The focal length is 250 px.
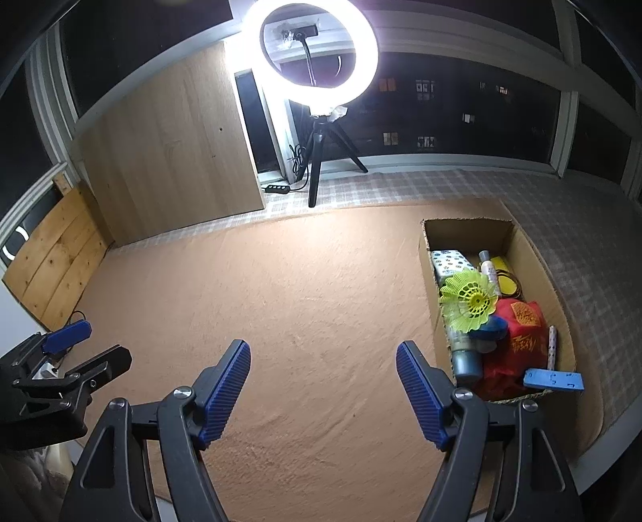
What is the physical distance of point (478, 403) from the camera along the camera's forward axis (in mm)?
63

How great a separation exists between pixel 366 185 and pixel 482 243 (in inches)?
11.92

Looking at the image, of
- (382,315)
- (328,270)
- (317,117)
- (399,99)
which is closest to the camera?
(382,315)

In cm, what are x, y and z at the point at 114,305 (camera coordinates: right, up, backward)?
(-49.3, -6.4, -43.4)

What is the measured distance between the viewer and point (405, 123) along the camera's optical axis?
526 mm

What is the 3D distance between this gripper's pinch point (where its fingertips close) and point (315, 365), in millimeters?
175

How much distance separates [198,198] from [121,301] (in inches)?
12.26

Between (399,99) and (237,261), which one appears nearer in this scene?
(237,261)

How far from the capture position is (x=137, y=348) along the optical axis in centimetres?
34.7

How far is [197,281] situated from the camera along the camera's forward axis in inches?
16.81

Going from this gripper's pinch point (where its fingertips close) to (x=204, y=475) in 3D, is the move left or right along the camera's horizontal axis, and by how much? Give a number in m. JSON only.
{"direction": "left", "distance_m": 0.030}

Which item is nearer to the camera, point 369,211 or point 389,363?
point 389,363

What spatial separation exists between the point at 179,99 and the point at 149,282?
0.42 metres

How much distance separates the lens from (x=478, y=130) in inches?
19.78

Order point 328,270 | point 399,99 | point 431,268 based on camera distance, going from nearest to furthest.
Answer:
point 431,268, point 328,270, point 399,99

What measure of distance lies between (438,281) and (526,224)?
0.33m

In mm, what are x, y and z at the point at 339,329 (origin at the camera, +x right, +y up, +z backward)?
(23, -66, -316)

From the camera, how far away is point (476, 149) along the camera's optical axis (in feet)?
1.79

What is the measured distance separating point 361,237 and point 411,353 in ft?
1.12

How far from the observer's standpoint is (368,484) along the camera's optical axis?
0.19m

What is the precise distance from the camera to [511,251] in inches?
12.25

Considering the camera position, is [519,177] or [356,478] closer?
[356,478]

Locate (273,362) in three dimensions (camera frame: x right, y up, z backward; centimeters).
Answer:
(-6.3, -10.7, -30.1)

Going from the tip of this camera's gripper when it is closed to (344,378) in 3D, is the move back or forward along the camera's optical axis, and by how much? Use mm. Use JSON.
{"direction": "forward", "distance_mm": 144}

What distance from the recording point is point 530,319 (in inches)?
8.21

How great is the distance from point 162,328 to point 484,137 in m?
0.91

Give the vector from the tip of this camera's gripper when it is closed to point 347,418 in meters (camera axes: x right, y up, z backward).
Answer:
(0.027, -0.117, -0.112)
